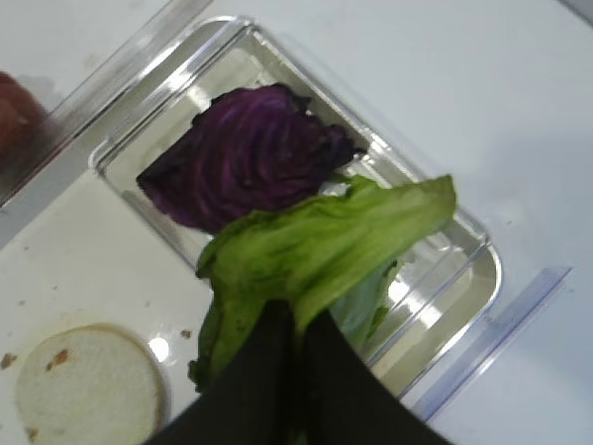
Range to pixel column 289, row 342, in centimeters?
10.4 centimeters.
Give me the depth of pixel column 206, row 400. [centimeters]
7.7 centimeters.
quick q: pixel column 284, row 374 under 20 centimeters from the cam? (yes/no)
Yes.
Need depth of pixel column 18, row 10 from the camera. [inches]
13.7 inches.
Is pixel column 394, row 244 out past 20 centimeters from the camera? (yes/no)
No.
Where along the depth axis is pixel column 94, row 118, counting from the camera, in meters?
0.333 meters.
